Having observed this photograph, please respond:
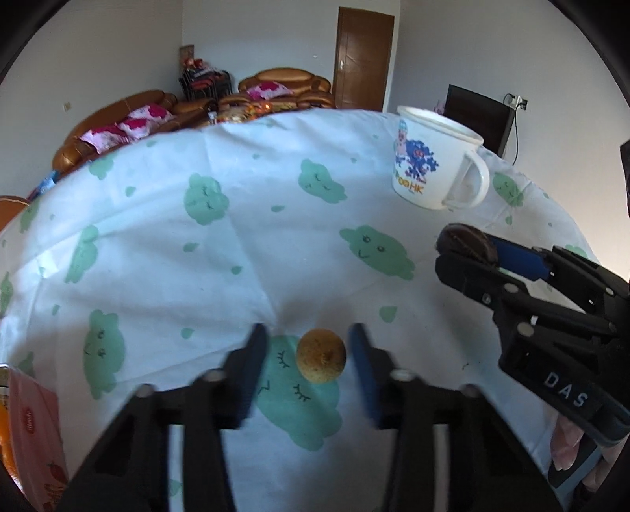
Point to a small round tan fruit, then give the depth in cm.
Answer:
[321,357], 10.7 cm

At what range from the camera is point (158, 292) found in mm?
145

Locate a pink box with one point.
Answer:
(36, 433)

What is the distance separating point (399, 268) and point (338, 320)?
0.217 ft

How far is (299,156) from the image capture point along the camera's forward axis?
245mm

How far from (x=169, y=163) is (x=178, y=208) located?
0.180 ft

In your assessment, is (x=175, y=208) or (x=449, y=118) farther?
(x=449, y=118)

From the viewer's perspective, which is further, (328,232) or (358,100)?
(358,100)

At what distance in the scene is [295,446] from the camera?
0.093 metres

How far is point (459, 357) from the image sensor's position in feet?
0.406

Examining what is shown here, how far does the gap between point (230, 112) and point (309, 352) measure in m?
2.136

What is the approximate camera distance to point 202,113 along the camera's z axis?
2.300 m

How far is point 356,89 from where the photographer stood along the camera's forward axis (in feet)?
10.111

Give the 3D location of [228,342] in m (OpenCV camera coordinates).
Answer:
(-0.045, 0.042, 0.128)

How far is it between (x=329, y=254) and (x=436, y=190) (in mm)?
142

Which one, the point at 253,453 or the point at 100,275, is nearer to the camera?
the point at 253,453

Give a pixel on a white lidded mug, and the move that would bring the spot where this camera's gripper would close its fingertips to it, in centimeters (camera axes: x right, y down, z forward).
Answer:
[429,165], offset (11.9, -13.6, 6.7)

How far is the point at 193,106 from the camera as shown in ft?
7.688

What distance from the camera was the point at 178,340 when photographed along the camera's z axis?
0.125 meters

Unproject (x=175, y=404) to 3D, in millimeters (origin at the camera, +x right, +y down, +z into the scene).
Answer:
(-45, 46, 63)
